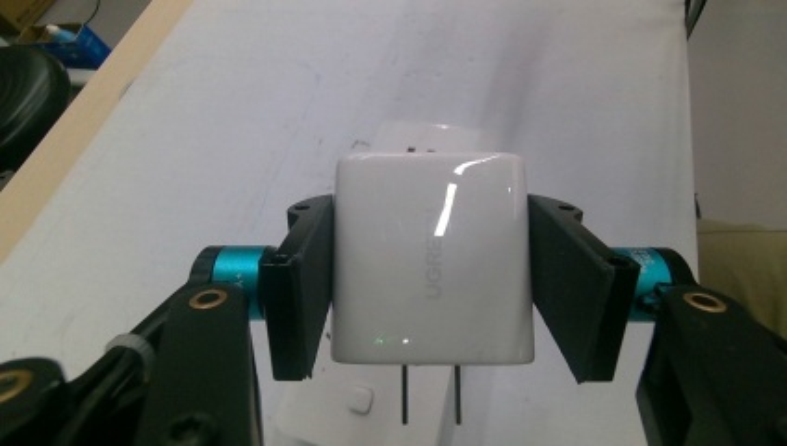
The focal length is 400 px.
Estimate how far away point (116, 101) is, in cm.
40.5
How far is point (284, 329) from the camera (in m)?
0.076
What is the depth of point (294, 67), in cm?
38.0
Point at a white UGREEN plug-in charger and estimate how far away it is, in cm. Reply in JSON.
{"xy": [433, 301], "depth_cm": 9.1}
